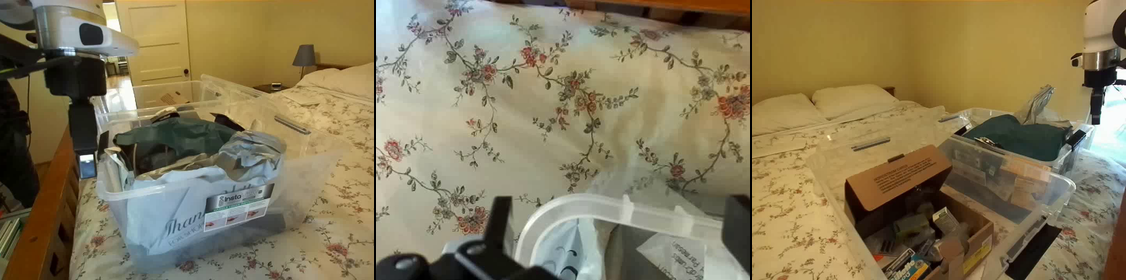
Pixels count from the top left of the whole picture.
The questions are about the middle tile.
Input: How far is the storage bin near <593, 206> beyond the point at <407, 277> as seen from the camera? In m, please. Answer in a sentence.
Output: It's 0.117m farther away.
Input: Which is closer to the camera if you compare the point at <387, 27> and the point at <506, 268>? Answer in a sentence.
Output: The point at <506, 268> is nearer.
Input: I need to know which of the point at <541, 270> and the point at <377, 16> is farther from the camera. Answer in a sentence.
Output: I'd go with the point at <377, 16>.
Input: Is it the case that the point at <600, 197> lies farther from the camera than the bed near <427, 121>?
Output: No.
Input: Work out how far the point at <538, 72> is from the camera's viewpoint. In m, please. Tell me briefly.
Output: About 0.488m from the camera.
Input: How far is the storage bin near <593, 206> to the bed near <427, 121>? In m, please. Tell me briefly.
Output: Roughly 0.354m in a straight line.
